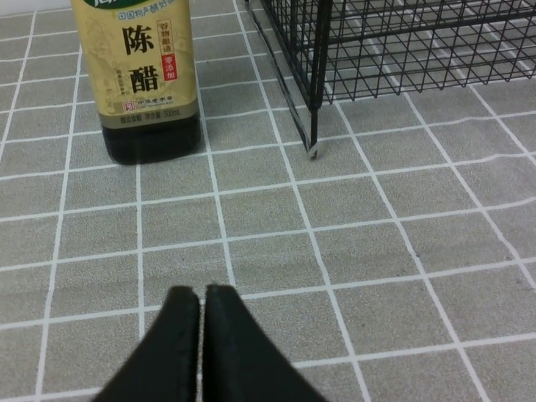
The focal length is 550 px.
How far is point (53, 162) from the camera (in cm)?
37.4
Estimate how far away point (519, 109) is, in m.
0.378
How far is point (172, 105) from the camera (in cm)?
34.5
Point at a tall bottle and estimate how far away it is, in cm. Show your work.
Location: (144, 54)
Opposite edges: (86, 64), (193, 54)
Size in pixels = sqrt((193 - 86)**2 + (64 - 54)**2) = 107 px
Actual size ~ 6.3 cm
Distance = focal length * actual size / size in pixels = 550 * 6.3 / 107 = 32.4 cm
